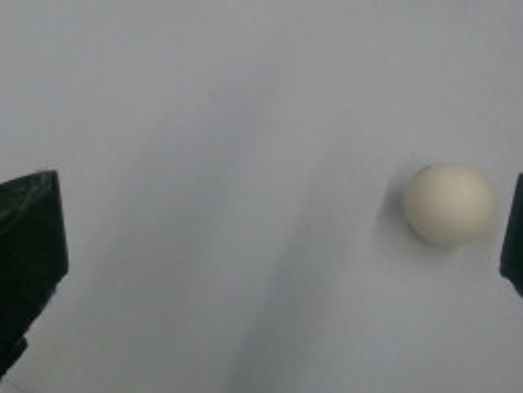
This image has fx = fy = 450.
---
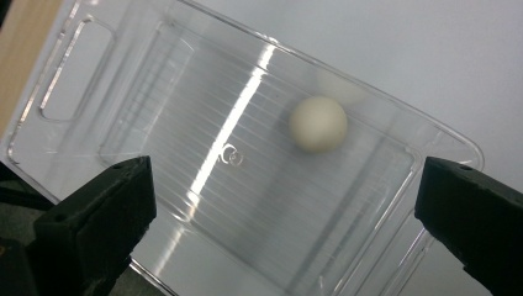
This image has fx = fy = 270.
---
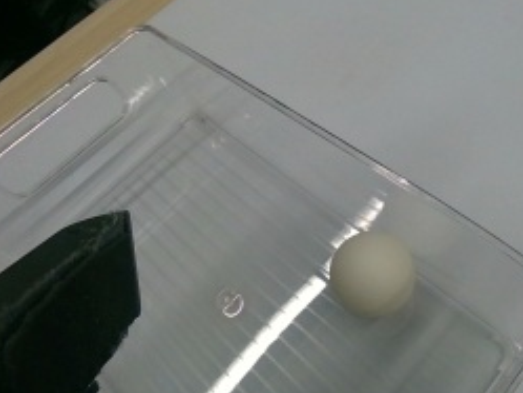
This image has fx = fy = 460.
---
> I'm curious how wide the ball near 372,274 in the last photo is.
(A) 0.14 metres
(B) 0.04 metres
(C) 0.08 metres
B
